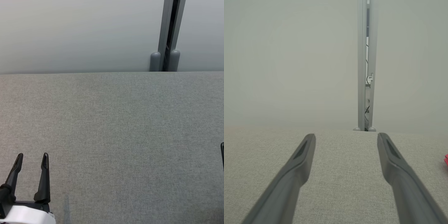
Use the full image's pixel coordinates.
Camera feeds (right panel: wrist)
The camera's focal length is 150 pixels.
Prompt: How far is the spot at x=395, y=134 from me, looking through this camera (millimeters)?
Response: 438 mm

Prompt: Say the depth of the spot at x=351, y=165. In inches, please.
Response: 12.2 in

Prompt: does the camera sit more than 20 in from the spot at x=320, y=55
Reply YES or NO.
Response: YES

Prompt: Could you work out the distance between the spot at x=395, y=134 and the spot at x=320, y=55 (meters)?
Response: 0.469 m

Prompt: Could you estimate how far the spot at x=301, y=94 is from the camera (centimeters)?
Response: 76.6 cm

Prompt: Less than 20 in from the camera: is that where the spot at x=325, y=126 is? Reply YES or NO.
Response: NO

